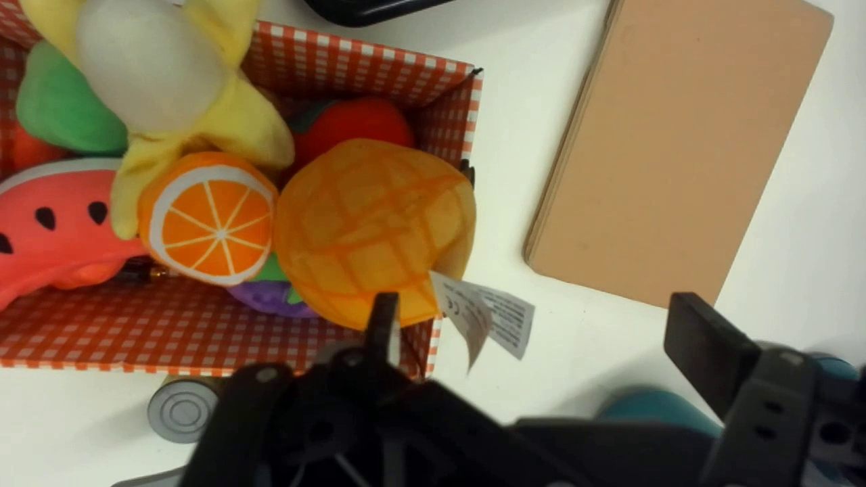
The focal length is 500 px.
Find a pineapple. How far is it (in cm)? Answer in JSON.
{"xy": [375, 230], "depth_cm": 17.9}
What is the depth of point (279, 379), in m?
0.11
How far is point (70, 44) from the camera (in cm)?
19.9
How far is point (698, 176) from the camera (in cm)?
38.6
